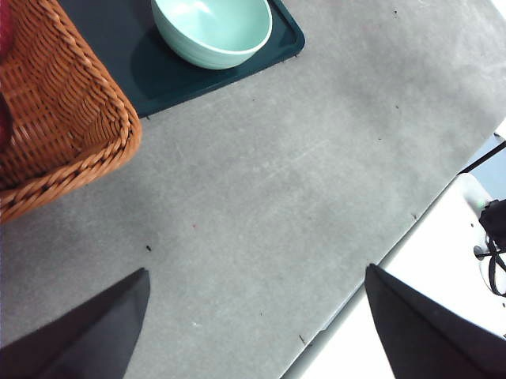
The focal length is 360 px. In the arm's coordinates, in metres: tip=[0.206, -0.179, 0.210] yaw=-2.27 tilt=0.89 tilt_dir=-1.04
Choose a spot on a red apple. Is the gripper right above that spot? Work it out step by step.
Red apple: pixel (5, 16)
Where the gripper would land: (167, 329)
Error right in the image ≈ -0.145 m
Error up in the image ≈ 0.191 m
Image right, in the arm's axes = (cos(yaw), sin(yaw)) = (cos(-2.27), sin(-2.27)) = (-0.644, -0.765)
Image up, in the arm's axes = (-sin(yaw), cos(yaw)) = (0.765, -0.644)
Move = error right · image right + error up · image up = -0.145 · (-0.644, -0.765) + 0.191 · (0.765, -0.644) = (0.239, -0.012) m
New position = tip + move = (0.206, -0.179) + (0.239, -0.012) = (0.445, -0.191) m
Length of the move = √(0.239² + (-0.012)²) = 0.239 m
Lined up (within 0.02 m)? 0.239 ≥ 0.02, so no
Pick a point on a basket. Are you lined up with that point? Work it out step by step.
Basket: pixel (77, 129)
Where the gripper would land: (167, 329)
Error right in the image ≈ -0.091 m
Error up in the image ≈ 0.143 m
Image right, in the arm's axes = (cos(yaw), sin(yaw)) = (cos(-2.27), sin(-2.27)) = (-0.644, -0.765)
Image up, in the arm's axes = (-sin(yaw), cos(yaw)) = (0.765, -0.644)
Move = error right · image right + error up · image up = -0.091 · (-0.644, -0.765) + 0.143 · (0.765, -0.644) = (0.168, -0.022) m
New position = tip + move = (0.206, -0.179) + (0.168, -0.022) = (0.374, -0.201) m
Length of the move = √(0.168² + (-0.022)²) = 0.169 m
Lined up (within 0.02 m)? 0.169 ≥ 0.02, so no
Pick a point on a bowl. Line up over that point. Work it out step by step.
Bowl: pixel (215, 35)
Where the gripper would land: (167, 329)
Error right in the image ≈ 0.017 m
Error up in the image ≈ 0.307 m
Image right, in the arm's axes = (cos(yaw), sin(yaw)) = (cos(-2.27), sin(-2.27)) = (-0.644, -0.765)
Image up, in the arm's axes = (-sin(yaw), cos(yaw)) = (0.765, -0.644)
Move = error right · image right + error up · image up = 0.017 · (-0.644, -0.765) + 0.307 · (0.765, -0.644) = (0.224, -0.211) m
New position = tip + move = (0.206, -0.179) + (0.224, -0.211) = (0.430, -0.390) m
Length of the move = √(0.224² + (-0.211)²) = 0.308 m
Lined up already (within 0.02 m)? 0.308 ≥ 0.02, so no
